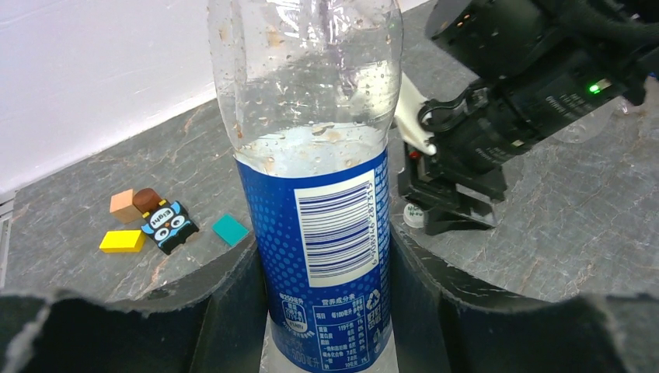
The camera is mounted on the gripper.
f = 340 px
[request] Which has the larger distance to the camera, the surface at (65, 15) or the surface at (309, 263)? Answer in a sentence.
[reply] The farther one is the surface at (65, 15).
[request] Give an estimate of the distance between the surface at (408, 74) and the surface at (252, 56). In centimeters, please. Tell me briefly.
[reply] 52 cm
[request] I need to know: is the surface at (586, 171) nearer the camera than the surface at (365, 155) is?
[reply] No
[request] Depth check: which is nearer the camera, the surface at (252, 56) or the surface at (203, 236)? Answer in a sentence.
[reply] The surface at (252, 56) is nearer the lens.
